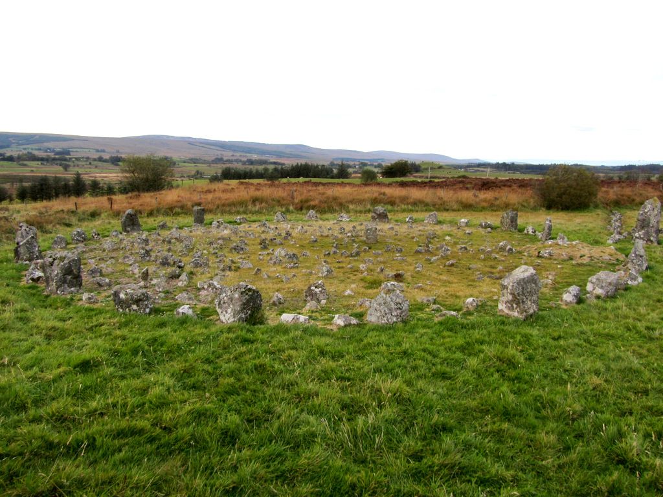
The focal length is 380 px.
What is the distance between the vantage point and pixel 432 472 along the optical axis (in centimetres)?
359

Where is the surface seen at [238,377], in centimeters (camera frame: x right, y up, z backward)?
(-123, -171, -500)

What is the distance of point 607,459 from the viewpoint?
3.74m

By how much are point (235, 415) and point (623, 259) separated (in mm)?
13186

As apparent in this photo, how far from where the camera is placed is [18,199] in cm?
4328

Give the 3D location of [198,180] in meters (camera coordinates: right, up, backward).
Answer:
(-21.00, 10.68, -59.62)

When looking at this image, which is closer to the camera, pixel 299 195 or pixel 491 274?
pixel 491 274

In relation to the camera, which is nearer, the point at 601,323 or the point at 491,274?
the point at 601,323

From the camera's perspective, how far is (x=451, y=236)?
16.5 m

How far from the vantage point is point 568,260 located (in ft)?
40.0

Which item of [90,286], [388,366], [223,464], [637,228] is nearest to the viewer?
[223,464]

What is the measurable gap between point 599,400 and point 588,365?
77 centimetres

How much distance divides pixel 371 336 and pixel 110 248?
11.6 metres

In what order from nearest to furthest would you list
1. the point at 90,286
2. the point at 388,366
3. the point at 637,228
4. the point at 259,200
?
the point at 388,366 < the point at 90,286 < the point at 637,228 < the point at 259,200

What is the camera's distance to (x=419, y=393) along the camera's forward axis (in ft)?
15.4

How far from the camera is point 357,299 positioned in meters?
8.35

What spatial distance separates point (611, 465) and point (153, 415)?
4708mm

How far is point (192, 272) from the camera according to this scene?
413 inches

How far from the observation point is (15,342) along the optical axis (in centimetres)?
582

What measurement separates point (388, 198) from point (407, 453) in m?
25.8

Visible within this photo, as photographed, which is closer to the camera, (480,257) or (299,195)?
(480,257)

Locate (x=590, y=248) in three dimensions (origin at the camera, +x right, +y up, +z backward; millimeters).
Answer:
(9028, -11, -13188)

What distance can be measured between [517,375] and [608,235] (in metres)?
16.2
